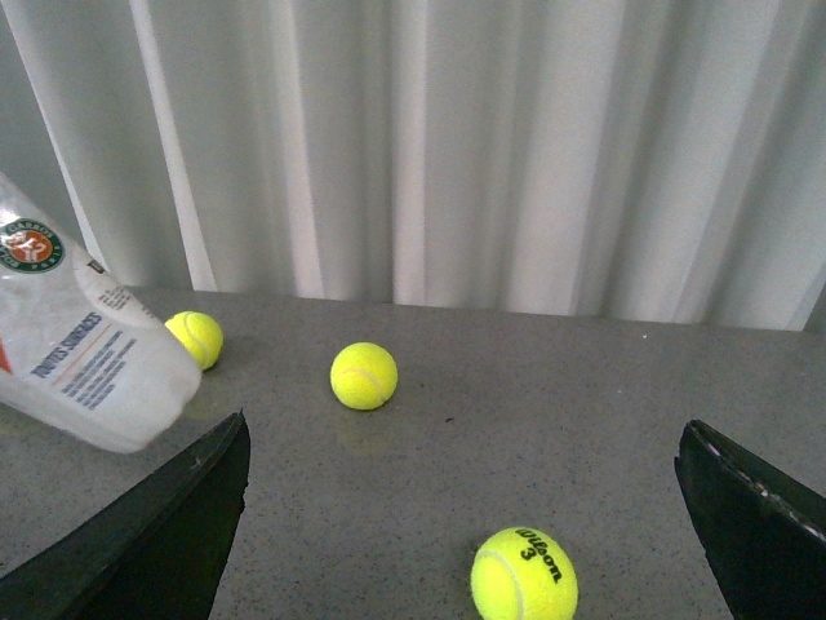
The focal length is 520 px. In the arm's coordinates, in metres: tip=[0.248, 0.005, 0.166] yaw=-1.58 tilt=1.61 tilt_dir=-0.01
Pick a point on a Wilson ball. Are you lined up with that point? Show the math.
Wilson ball: pixel (523, 571)
Going straight down, the gripper lands: below the picture
Offset right in the picture ≈ 0.052 m
Offset up in the picture ≈ 0.116 m
Picture right, in the arm's axes = (cos(yaw), sin(yaw)) = (cos(-1.58), sin(-1.58)) = (-0.009, -1.000)
Picture up, in the arm's axes = (-sin(yaw), cos(yaw)) = (1.000, -0.009)
Move = offset right × picture right + offset up × picture up = 0.052 × (-0.009, -1.000) + 0.116 × (1.000, -0.009) = (0.116, -0.053) m
Target = tip + move = (0.248, 0.005) + (0.116, -0.053) = (0.364, -0.048) m
Length of the move = √(0.116² + (-0.053)²) = 0.128 m
Lined up (within 0.02 m)? 0.128 ≥ 0.02, so no
